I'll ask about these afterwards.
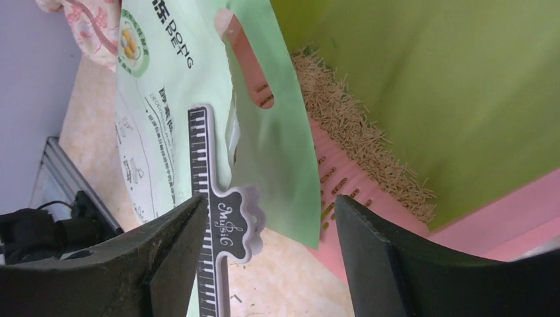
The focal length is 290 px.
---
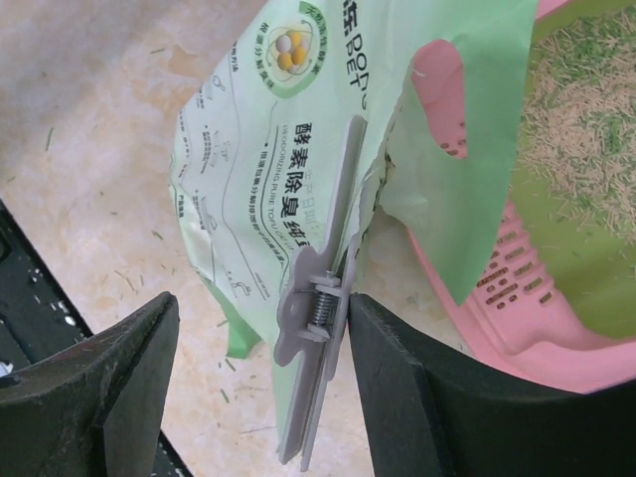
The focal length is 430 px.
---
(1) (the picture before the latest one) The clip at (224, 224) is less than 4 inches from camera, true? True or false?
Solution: False.
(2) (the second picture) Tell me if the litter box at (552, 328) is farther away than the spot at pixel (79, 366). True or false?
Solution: True.
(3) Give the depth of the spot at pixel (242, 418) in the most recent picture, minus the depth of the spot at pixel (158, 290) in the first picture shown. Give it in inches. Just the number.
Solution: 12.3
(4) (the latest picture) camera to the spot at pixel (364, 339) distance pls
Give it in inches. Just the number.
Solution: 5.0
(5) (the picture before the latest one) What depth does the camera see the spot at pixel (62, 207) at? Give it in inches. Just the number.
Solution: 25.5
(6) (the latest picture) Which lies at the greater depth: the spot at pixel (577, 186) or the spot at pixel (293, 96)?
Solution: spot at pixel (577, 186)
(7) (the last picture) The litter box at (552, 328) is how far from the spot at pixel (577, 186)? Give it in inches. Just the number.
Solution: 6.2
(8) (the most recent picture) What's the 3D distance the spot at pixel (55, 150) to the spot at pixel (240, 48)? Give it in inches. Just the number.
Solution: 11.7
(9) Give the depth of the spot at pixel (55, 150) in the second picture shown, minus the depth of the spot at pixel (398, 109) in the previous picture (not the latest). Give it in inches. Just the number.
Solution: 5.9
